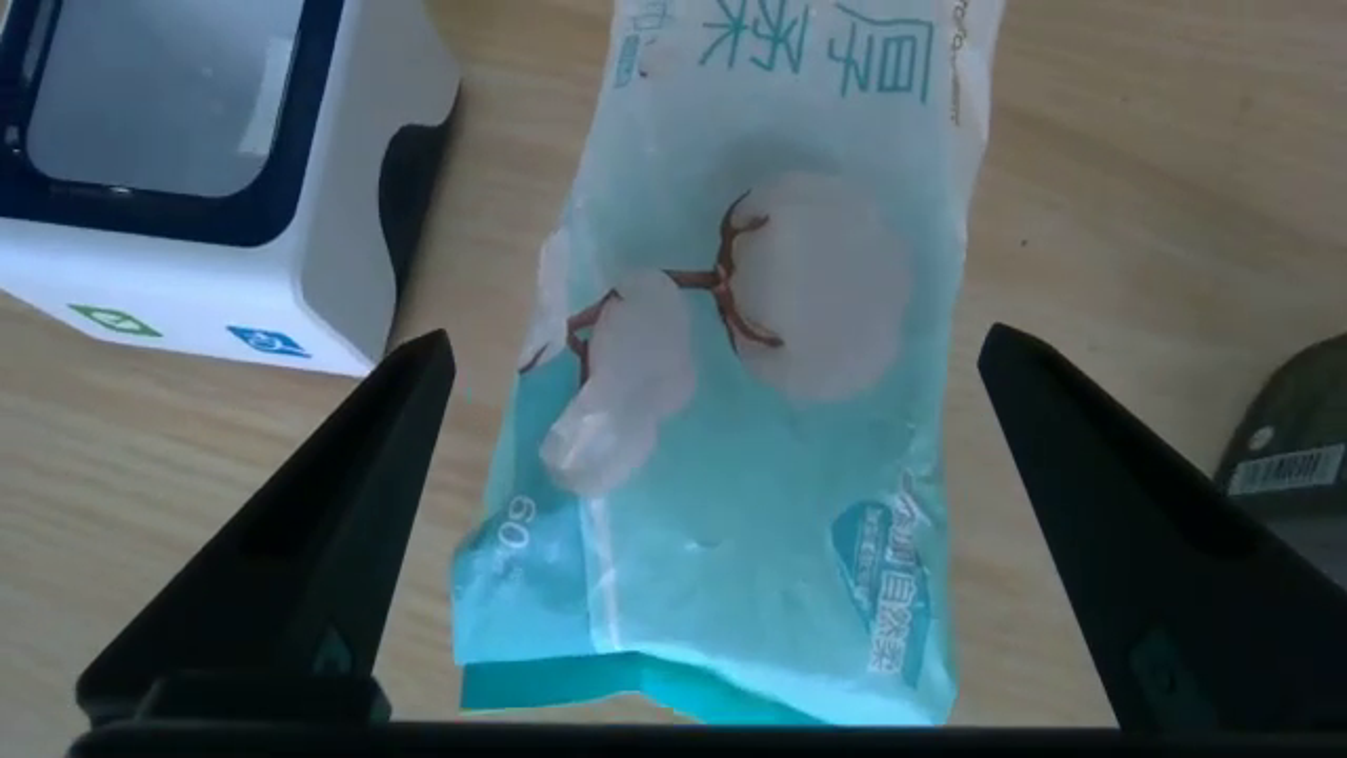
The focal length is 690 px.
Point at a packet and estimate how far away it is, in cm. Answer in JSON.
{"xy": [704, 556], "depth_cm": 12.8}
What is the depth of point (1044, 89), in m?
0.223
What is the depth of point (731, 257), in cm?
14.0
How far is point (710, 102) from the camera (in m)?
0.151
